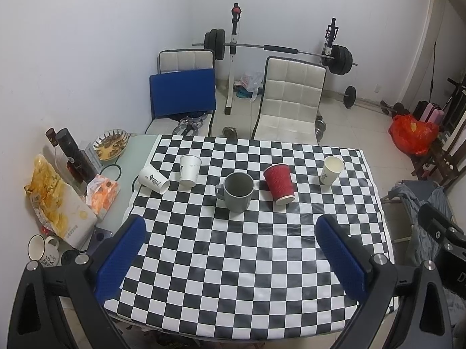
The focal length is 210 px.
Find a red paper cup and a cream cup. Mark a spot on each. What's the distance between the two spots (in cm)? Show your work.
Red paper cup: pixel (279, 184), depth ≈ 58.5 cm
Cream cup: pixel (331, 169), depth ≈ 60.1 cm
Offset across the image ≈ 18.5 cm
Depth offset = 60.1 − 58.5 = 1.6 cm
Straight-line distance = √(offset across the image² + depth offset²) = √(18.5² + 1.6²) = 18.6 cm
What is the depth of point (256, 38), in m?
1.96
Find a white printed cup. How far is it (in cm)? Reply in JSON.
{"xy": [153, 179], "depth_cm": 59.6}
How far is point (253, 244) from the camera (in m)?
0.53
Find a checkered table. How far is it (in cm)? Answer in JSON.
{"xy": [245, 256], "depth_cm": 50.2}
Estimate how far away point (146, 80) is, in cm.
116.8
